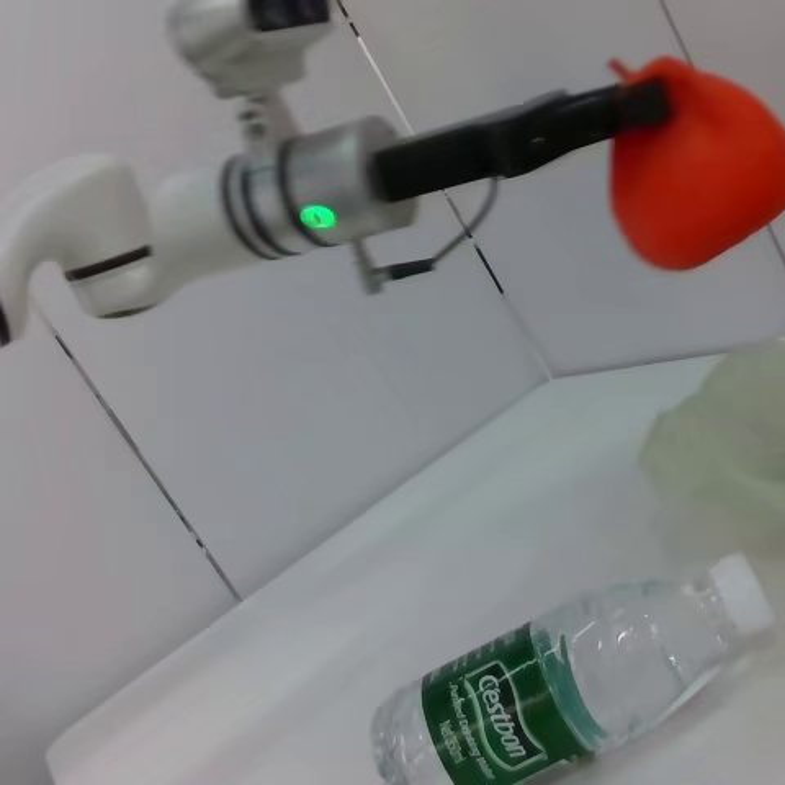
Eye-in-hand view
Prompt: What is the true length of the white cap, not its size in pixels?
(1) 33 mm
(2) 62 mm
Response: 1

Prompt: How wide does the white cap measure?
(1) 16 mm
(2) 34 mm
Response: 1

Prompt: In this picture, how far from the camera is the bottle near 594,674?
(1) 273 mm
(2) 409 mm
Response: 2

